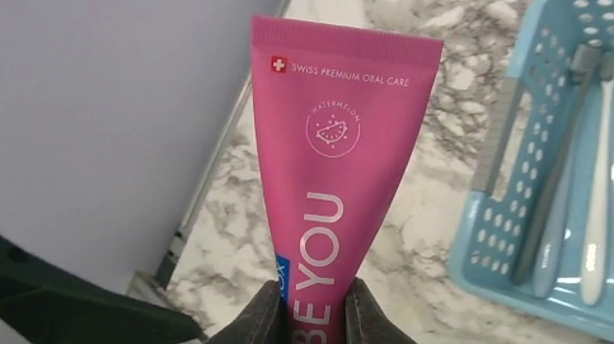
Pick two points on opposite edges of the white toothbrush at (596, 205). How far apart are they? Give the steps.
Actual span ≈ 18.3 cm
Edge pixels: (591, 305), (604, 54)
Span in the image = √((604 − 591)² + (305 − 54)²) = 251 px
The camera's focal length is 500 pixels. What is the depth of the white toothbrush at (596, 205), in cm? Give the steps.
Distance = focal length × actual span / span in the image = 500 × 18.3 / 251 = 36.5 cm
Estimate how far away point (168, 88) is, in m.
0.640
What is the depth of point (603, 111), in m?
0.363
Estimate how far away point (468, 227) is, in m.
0.322
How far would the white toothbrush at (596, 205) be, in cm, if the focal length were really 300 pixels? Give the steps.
Distance = focal length × actual span / span in the image = 300 × 18.3 / 251 = 21.9 cm
